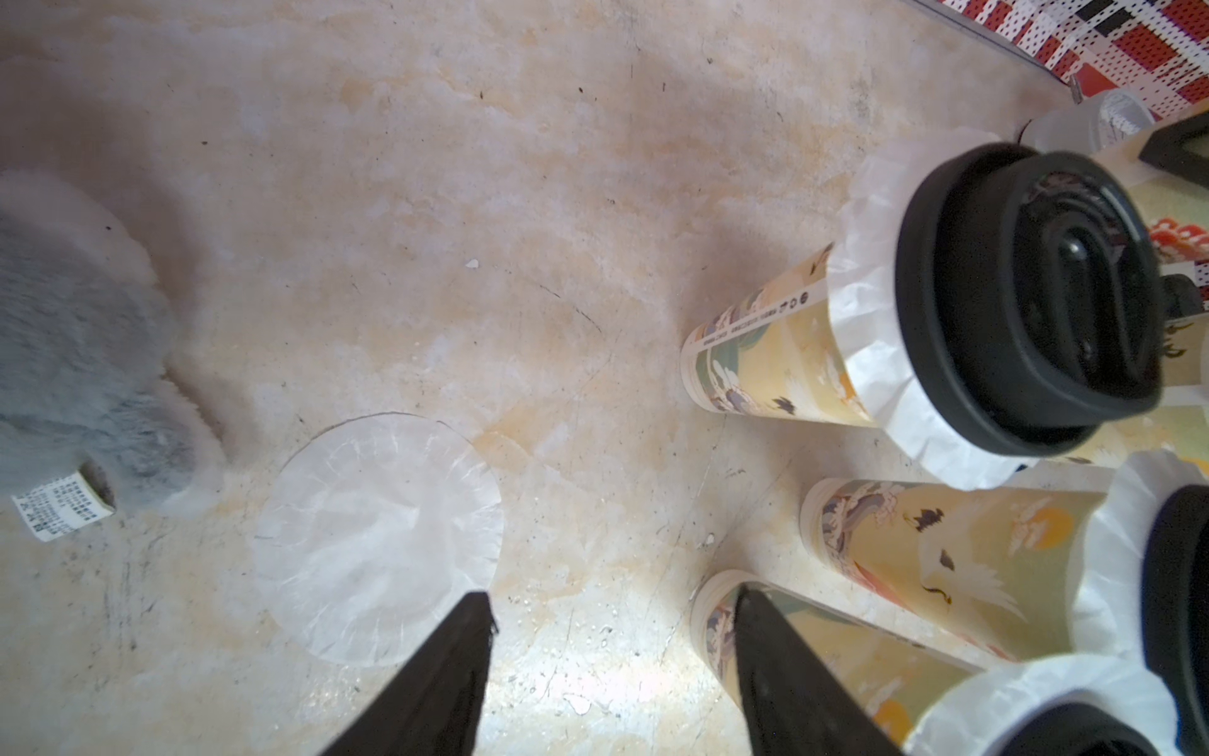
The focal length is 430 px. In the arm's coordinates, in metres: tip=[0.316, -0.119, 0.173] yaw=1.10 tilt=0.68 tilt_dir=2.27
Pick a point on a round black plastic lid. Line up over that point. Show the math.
Round black plastic lid: pixel (1072, 728)
Going straight down, the gripper lands at: (526, 508)
Offset right in the image ≈ 0.124 m
Offset up in the image ≈ -0.036 m
Image right, in the arm's axes = (cos(yaw), sin(yaw)) = (cos(1.10), sin(1.10)) = (0.454, 0.891)
Image up, in the arm's axes = (-sin(yaw), cos(yaw)) = (-0.891, 0.454)
Move = offset right × image right + offset up × image up = 0.124 × (0.454, 0.891) + (-0.036) × (-0.891, 0.454) = (0.088, 0.094) m
Goal = tip + move = (0.316, -0.119) + (0.088, 0.094) = (0.404, -0.025) m
Distance to move = √(0.088² + 0.094²) = 0.129 m
Lined up to begin with (within 0.02 m)? 0.129 ≥ 0.02, so no
